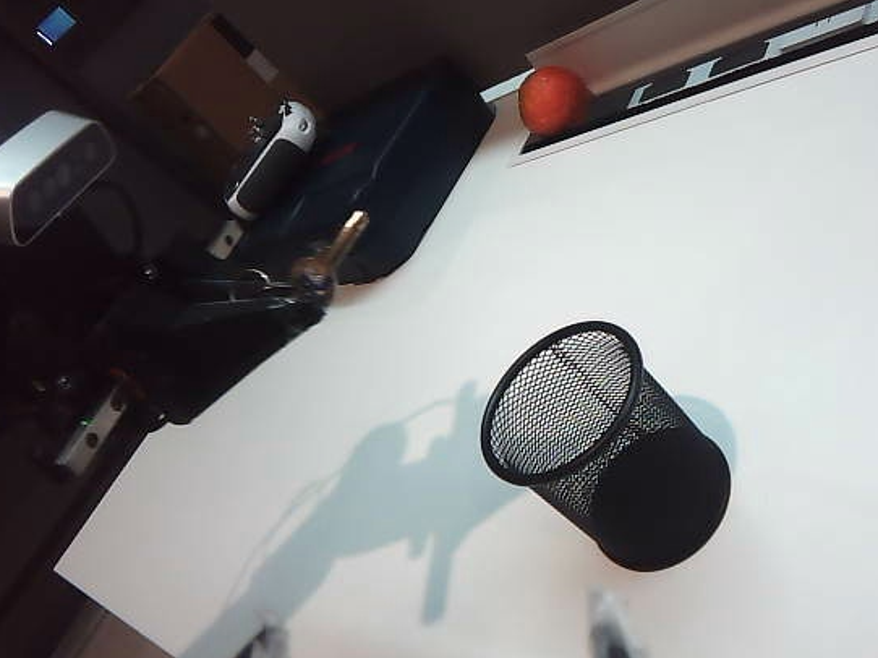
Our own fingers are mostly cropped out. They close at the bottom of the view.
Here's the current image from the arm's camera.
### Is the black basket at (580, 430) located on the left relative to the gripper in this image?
no

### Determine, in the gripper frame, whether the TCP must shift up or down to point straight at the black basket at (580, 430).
down

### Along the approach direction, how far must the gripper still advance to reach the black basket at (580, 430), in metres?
0.251 metres

